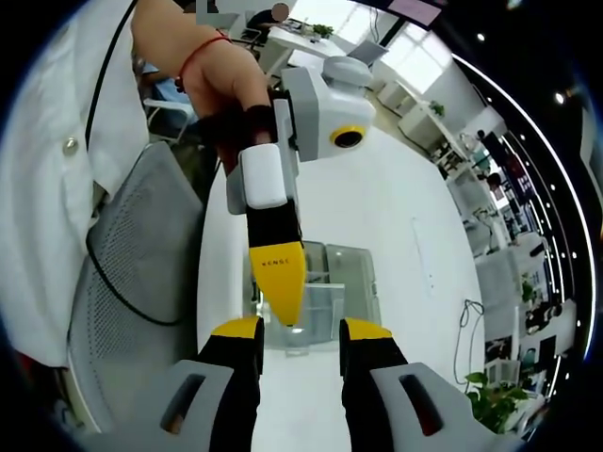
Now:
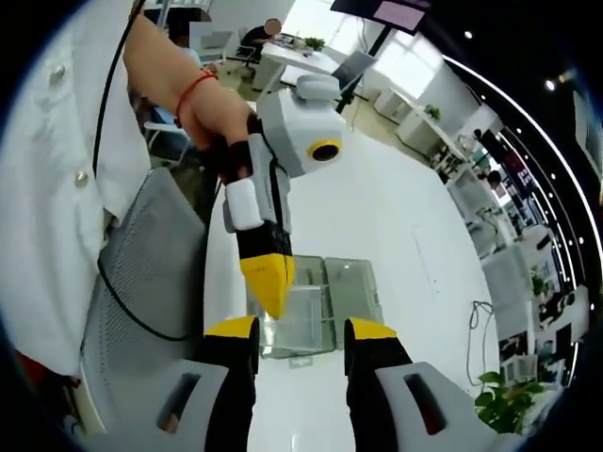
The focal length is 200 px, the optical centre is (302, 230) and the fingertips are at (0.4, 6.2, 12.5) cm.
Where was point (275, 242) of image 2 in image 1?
[297, 226]
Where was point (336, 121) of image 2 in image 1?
[366, 107]
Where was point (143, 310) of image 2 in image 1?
[135, 293]
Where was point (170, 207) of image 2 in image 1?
[167, 183]
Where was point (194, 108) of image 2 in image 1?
[204, 68]
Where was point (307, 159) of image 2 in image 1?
[327, 144]
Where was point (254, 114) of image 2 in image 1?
[272, 86]
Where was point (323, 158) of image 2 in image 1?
[345, 145]
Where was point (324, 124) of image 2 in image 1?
[354, 108]
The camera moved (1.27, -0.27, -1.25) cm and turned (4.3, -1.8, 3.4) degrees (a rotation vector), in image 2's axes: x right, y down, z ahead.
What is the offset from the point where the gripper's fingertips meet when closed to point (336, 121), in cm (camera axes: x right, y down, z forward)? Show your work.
Match in image 1: (366, 107)
Lens distortion: too large to triangulate
Depth by eye ≈ 13.3 cm
Right of the camera ≈ 2.6 cm
Down from the camera ≈ -8.2 cm
From the fingertips = (right, down, depth) − fingertips = (2.6, -8.2, 13.3) − (0.4, 6.2, 12.5) = (2.2, -14.4, 0.8) cm
Between the fingers? no
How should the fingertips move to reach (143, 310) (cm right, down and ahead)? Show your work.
Match in image 1: (135, 293)
Lens distortion: too large to triangulate
Depth by eye ≈ 15.3 cm
Right of the camera ≈ -17.2 cm
Down from the camera ≈ 8.7 cm
From the fingertips = (right, down, depth) − fingertips = (-17.2, 8.7, 15.3) − (0.4, 6.2, 12.5) = (-17.6, 2.5, 2.8) cm
Between the fingers? no
